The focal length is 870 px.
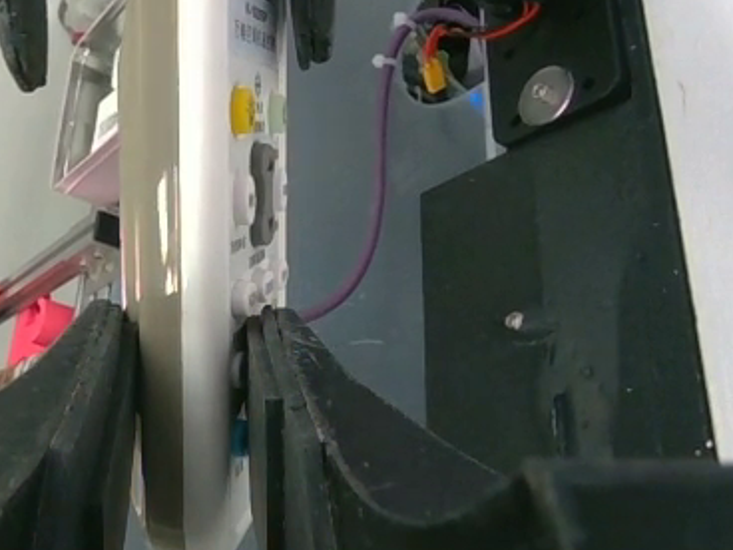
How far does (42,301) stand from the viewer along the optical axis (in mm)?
844

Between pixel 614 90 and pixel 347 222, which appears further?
pixel 347 222

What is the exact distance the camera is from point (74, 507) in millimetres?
80

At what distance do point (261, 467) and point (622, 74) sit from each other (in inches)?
12.78

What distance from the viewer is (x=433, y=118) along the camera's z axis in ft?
1.608

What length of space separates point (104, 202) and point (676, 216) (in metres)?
0.580

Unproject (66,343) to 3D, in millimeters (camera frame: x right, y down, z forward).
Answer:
(-42, 10, 116)

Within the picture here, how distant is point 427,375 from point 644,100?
0.158 meters

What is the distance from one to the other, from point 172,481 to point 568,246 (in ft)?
0.960

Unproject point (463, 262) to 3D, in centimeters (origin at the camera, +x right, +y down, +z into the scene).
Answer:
(4.5, -0.7, 44.0)

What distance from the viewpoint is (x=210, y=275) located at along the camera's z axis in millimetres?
127

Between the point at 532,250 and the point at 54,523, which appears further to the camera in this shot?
the point at 532,250

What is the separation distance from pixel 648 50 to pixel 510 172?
8.0cm

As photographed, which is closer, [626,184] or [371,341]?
[626,184]

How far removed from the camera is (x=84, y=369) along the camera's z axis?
10.4 centimetres

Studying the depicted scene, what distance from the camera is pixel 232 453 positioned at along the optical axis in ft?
0.443

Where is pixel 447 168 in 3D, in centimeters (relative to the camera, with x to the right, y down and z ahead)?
(4.0, -5.7, 46.9)

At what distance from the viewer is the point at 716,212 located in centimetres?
35.3

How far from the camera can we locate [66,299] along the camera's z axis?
33.66 inches

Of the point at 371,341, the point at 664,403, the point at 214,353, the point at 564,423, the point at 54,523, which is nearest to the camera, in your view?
the point at 54,523

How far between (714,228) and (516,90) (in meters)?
0.126

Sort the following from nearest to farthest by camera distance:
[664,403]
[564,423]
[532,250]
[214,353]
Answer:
[214,353], [664,403], [564,423], [532,250]

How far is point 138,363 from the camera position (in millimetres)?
130
